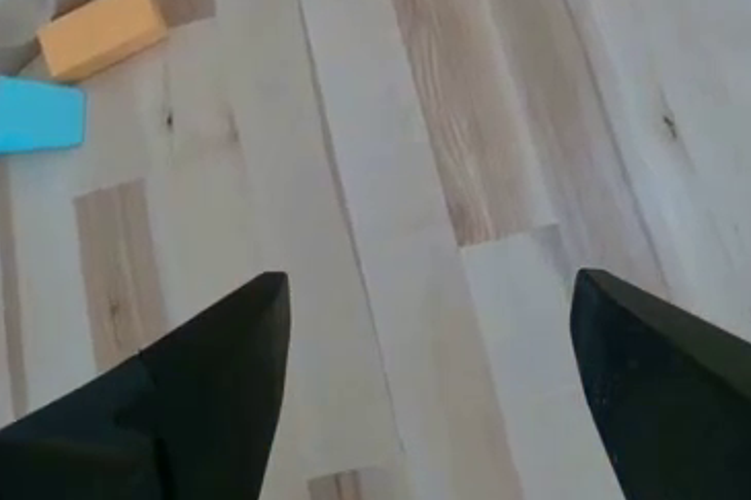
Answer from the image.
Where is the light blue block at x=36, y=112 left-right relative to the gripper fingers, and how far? Left: 175 mm.
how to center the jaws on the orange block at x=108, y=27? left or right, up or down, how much Left: 141 mm and up: 15 mm.
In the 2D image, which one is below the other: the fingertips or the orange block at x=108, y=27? The fingertips.
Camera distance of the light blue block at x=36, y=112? 326 mm.
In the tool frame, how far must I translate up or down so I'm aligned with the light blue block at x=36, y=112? Down: 24 mm.
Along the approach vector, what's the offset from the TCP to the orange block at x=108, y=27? 241 mm.
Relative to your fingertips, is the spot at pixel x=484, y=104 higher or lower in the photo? Higher.
